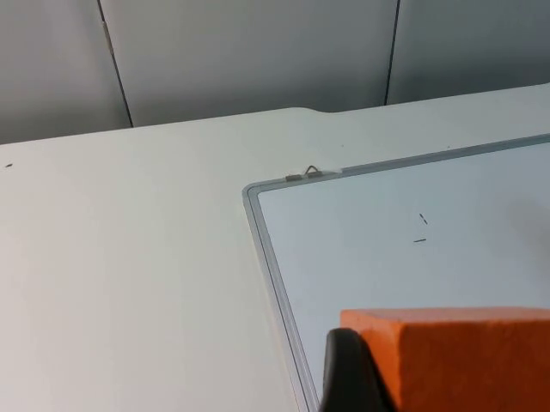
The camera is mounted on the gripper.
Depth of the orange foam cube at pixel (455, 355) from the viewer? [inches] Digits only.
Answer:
3.9
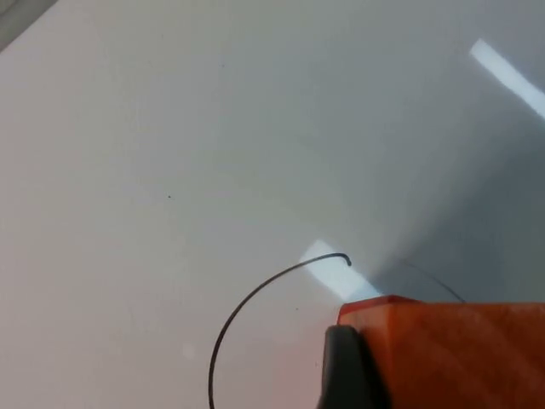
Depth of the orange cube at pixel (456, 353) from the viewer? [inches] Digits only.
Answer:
3.7
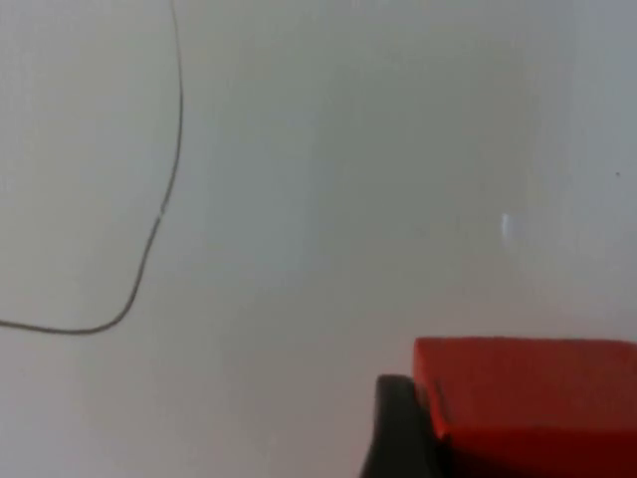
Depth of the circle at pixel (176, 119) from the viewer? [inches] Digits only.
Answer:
5.9
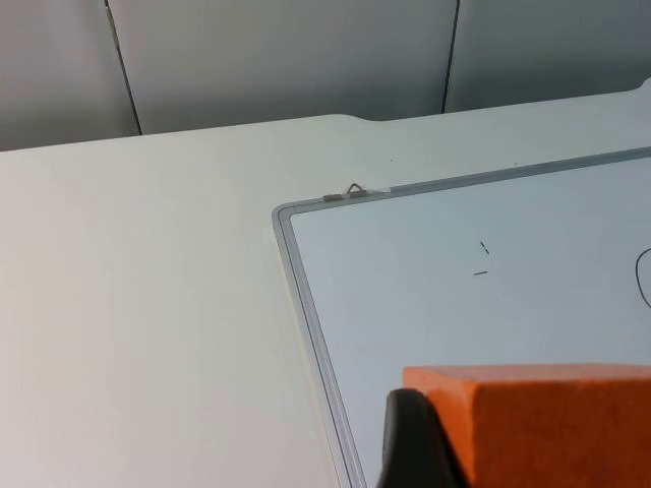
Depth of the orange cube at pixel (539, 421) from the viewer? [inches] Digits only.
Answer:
3.8
